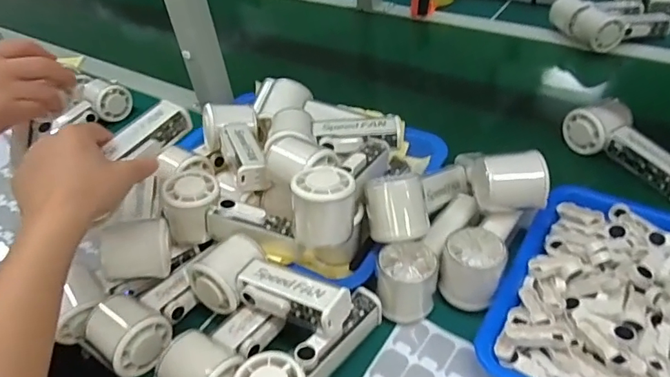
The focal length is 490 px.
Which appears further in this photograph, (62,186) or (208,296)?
(208,296)

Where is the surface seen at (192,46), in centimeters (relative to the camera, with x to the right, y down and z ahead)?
(-20.2, -20.2, 69.1)

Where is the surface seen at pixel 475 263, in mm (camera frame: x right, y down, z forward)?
(126, 67, 436)

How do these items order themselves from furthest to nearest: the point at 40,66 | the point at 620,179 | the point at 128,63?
the point at 128,63 > the point at 620,179 > the point at 40,66

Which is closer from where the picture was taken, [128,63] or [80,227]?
[80,227]

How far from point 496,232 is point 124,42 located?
2127 millimetres

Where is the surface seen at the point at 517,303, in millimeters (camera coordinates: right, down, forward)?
(168, 106, 448)

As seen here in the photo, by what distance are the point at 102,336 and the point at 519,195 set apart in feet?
1.330

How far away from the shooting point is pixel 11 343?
10.99 inches

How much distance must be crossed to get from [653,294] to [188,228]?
441mm

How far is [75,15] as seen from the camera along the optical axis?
2.031 meters

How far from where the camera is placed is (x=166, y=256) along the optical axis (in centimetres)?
47.1

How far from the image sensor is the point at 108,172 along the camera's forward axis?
0.396 meters

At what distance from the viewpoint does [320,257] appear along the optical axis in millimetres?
521

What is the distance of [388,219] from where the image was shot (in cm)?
46.8

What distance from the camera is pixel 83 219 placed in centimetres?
35.8

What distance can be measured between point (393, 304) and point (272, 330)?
0.114 metres

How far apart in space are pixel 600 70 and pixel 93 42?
2.019 meters

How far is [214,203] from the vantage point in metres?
0.494

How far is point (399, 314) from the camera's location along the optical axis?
460 mm

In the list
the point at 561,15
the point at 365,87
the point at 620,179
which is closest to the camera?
the point at 620,179

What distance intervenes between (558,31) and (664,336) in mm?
598

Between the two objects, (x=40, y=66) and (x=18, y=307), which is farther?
(x=40, y=66)
